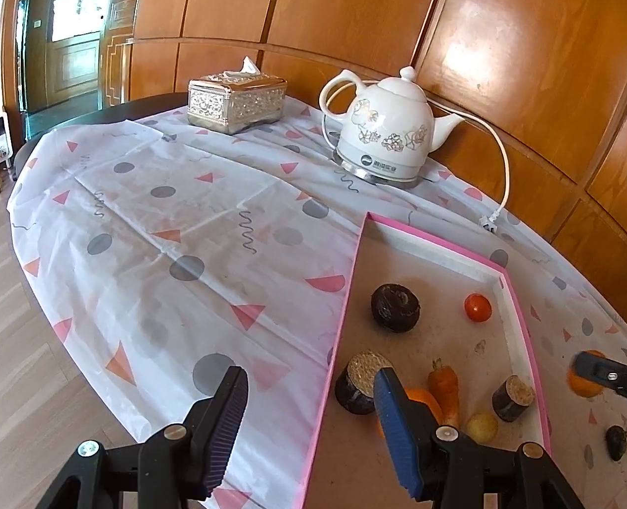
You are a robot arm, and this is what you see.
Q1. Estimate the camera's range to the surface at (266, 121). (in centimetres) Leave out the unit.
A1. 58.2

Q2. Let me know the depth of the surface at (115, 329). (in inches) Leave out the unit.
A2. 7.6

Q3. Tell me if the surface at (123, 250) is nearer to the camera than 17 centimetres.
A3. no

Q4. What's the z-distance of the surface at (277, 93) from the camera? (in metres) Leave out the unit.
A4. 0.558

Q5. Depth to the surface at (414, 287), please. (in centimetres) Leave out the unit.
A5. 29.3

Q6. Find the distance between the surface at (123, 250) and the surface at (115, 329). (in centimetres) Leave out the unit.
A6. 8.3

